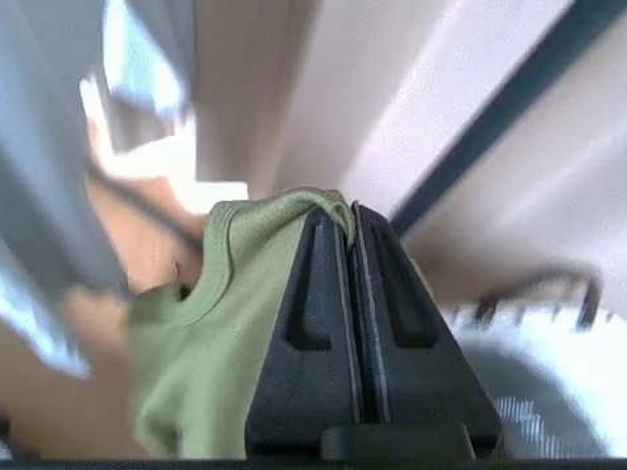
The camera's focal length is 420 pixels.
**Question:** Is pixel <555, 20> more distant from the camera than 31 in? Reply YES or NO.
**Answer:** NO

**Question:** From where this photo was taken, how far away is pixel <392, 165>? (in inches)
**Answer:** 22.6 in

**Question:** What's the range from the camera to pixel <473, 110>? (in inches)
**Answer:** 17.7 in

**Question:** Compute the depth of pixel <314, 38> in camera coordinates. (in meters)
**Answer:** 0.508 m

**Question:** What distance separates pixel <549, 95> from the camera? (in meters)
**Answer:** 0.408 m

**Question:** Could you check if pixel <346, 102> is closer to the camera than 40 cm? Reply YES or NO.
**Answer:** NO

